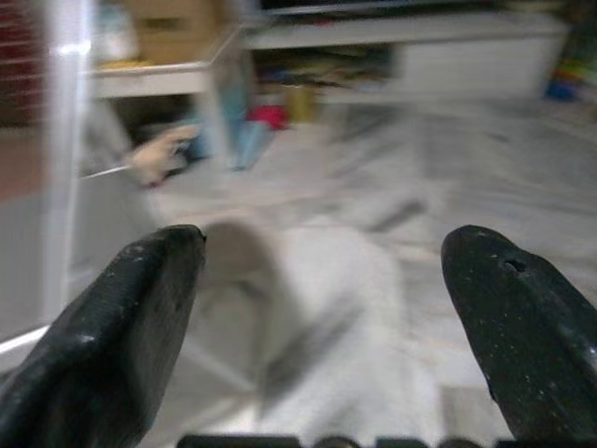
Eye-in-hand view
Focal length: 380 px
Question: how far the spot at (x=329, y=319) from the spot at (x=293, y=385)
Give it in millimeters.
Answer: 178 millimeters

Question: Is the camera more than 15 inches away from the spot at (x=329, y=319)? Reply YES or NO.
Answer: YES

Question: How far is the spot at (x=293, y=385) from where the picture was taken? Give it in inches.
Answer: 32.4 inches

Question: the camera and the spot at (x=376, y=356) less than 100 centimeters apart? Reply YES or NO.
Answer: YES

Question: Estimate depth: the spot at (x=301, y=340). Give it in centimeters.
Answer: 89.2 centimeters

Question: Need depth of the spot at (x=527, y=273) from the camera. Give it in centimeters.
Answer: 7.0 centimeters

